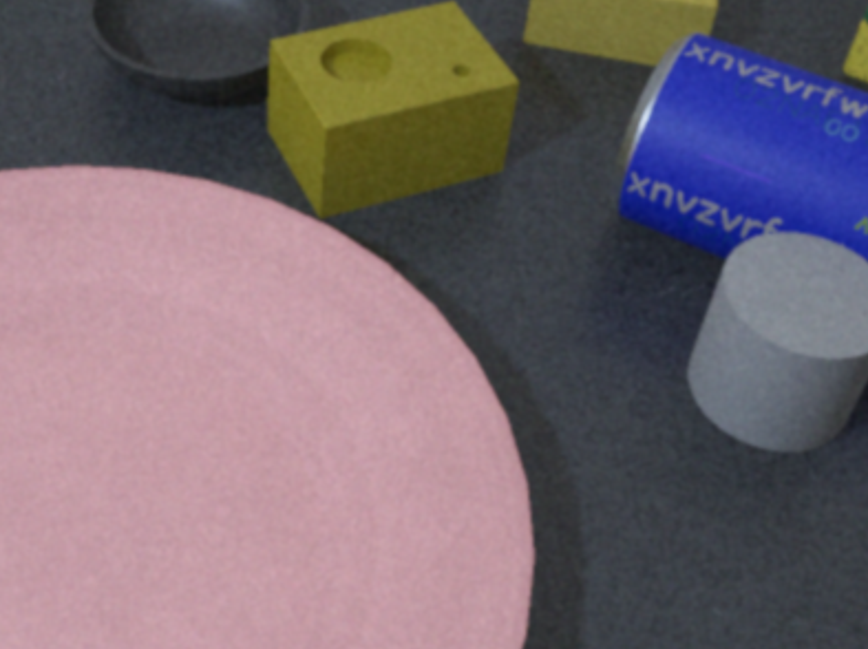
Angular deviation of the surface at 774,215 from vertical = 15 deg
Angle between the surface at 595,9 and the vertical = 0 deg
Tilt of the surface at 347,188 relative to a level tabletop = 90 deg
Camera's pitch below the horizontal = 48 deg
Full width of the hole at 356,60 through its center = 25 millimetres
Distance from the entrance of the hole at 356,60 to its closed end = 7 millimetres
